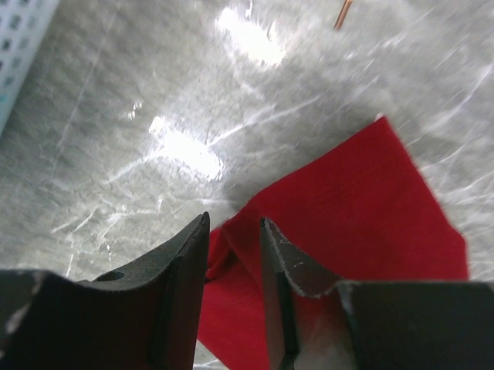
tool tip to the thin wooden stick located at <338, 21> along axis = 7 cm
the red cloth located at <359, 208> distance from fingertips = 7 cm
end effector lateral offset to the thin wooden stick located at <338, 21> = 5 cm right
